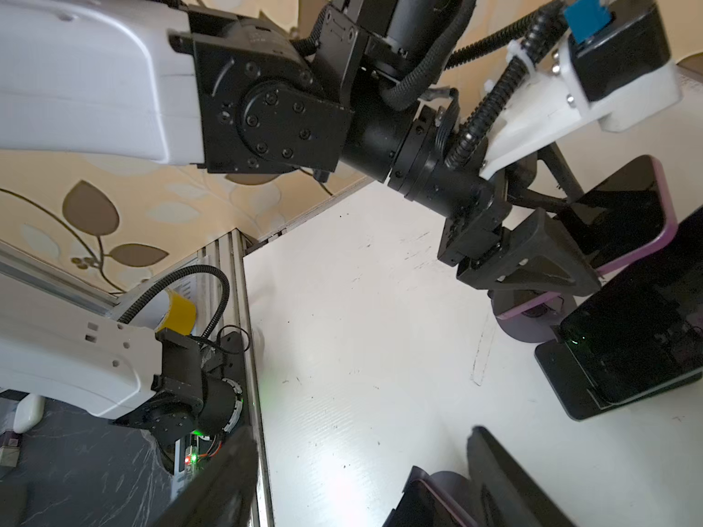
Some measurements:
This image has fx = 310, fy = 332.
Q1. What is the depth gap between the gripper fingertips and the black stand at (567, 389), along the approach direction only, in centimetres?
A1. ~15.4 centimetres

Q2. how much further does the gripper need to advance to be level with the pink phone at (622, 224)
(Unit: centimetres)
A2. ~13.2 centimetres

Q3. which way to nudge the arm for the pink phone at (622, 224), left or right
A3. Right

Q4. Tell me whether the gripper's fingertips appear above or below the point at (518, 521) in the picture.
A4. Above

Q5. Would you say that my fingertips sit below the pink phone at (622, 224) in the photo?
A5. Yes

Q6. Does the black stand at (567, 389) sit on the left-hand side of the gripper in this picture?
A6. No

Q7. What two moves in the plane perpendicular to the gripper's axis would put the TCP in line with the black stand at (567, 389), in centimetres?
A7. Right: 19.6 centimetres, then down: 13.8 centimetres

